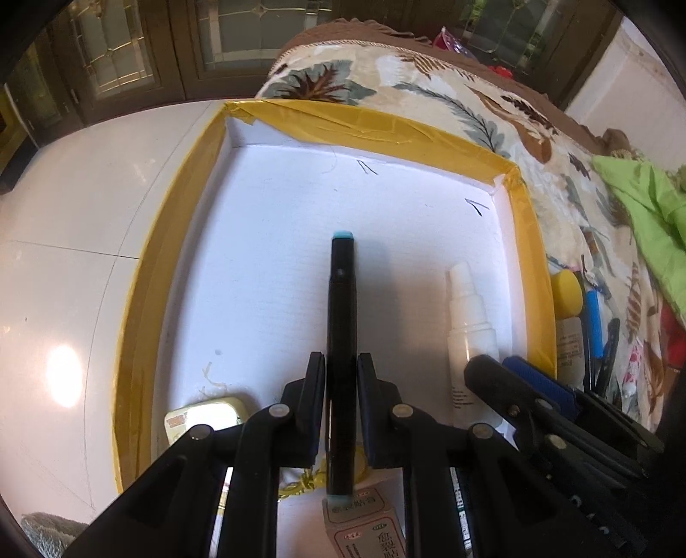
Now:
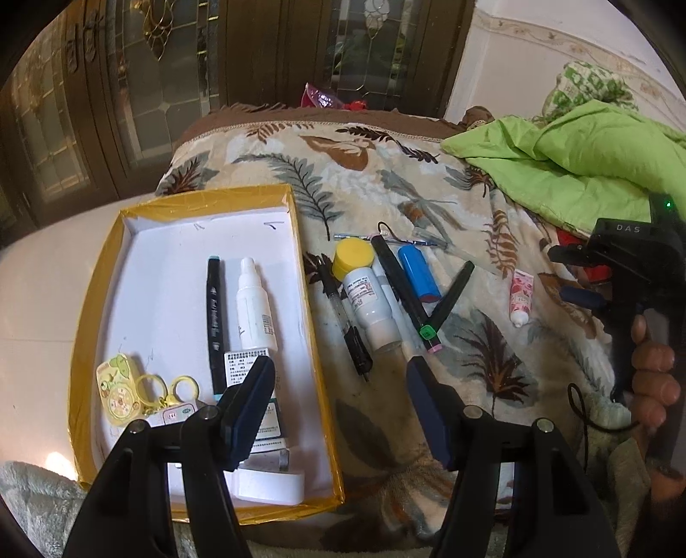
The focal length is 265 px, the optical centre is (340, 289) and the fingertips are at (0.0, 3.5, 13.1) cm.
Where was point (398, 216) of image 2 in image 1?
[585, 246]
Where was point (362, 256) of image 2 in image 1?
[577, 301]
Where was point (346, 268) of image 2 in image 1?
[563, 312]
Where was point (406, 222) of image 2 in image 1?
[589, 256]
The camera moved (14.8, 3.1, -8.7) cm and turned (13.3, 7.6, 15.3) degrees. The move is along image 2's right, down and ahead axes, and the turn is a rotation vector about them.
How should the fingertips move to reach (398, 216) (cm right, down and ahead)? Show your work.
Same point in image 1: (585, 246)
Lens distortion: too large to triangulate
Estimated depth ≈ 32.2 cm
Right of the camera ≈ 7.4 cm
Down from the camera ≈ -9.3 cm
Offset = (right, down, depth) - fingertips = (7.4, -9.3, 32.2) - (0.0, 3.5, 13.1) = (7.4, -12.8, 19.1) cm
Is that point where the fingertips would close? no
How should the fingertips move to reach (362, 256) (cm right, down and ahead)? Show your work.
Same point in image 1: (577, 301)
Lens distortion: too large to triangulate
Estimated depth ≈ 26.0 cm
Right of the camera = (x - centre x) * depth / focal length = (362 - 340) * 26.0 / 265 = 2.2 cm
Down from the camera = (y - centre y) * depth / focal length = (256 - 289) * 26.0 / 265 = -3.2 cm
Offset = (right, down, depth) - fingertips = (2.2, -3.2, 26.0) - (0.0, 3.5, 13.1) = (2.2, -6.7, 12.9) cm
Is that point where the fingertips would close? no
